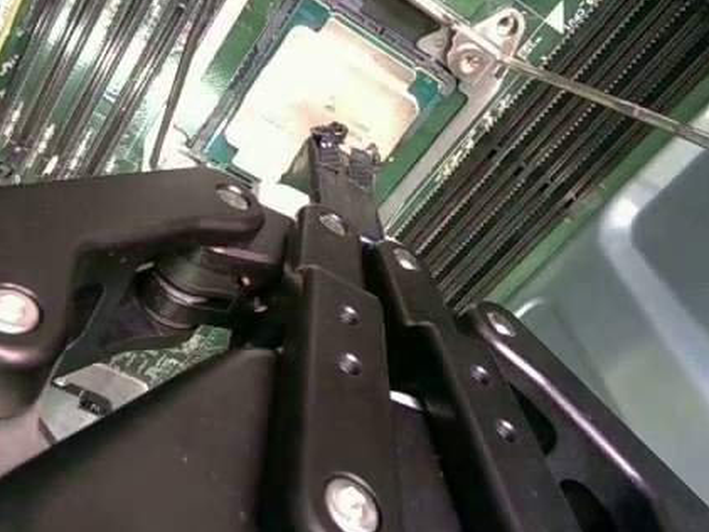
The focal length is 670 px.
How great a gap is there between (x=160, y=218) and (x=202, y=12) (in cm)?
8.9

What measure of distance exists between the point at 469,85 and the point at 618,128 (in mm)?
47

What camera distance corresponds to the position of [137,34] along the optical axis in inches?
6.50

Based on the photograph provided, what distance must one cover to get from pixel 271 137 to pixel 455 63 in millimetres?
53

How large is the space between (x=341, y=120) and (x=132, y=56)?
58mm

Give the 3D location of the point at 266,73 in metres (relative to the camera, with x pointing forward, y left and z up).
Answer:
(0.170, 0.023, 0.050)

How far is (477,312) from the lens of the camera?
12.9cm

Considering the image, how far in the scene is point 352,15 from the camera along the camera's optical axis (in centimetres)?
16.6

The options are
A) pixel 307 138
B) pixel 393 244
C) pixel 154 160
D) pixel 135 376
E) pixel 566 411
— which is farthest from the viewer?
pixel 135 376

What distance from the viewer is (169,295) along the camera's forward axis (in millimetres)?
109

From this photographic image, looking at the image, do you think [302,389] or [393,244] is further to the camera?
[393,244]

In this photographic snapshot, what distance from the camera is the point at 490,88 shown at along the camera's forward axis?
7.32 inches

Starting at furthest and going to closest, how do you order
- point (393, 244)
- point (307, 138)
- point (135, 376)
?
point (135, 376)
point (307, 138)
point (393, 244)

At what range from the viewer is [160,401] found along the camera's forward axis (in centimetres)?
7.4

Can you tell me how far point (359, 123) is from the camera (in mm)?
180

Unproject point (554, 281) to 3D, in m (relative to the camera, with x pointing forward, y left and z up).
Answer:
(0.219, -0.062, -0.005)

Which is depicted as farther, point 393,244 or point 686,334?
point 686,334

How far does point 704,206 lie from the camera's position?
7.52 inches

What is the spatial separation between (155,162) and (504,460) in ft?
0.449

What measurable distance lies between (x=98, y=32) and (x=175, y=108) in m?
0.028

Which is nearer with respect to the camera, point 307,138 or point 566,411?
point 566,411

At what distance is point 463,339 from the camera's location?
0.109 m

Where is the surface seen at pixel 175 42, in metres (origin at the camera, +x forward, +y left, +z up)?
(0.168, 0.047, 0.059)
